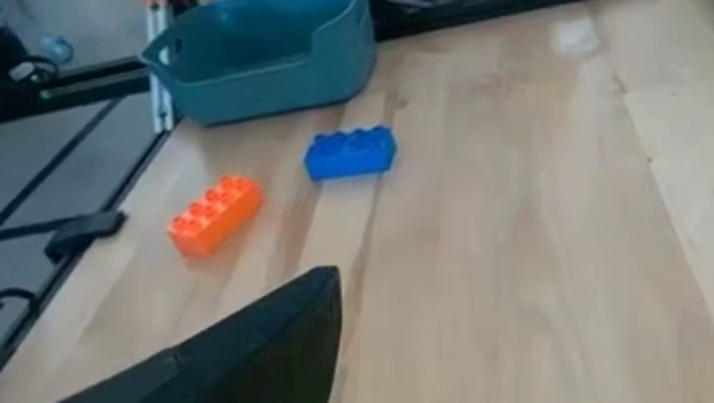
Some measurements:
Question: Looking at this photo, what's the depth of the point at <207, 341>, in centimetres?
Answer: About 8.1 cm.

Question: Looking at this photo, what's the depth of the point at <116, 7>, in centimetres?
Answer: About 366.2 cm.

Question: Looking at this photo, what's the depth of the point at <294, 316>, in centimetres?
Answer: About 8.8 cm.

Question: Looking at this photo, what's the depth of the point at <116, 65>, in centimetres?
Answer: About 78.9 cm.

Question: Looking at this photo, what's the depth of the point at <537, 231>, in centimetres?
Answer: About 37.5 cm.

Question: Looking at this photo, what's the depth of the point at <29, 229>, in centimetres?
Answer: About 240.4 cm.

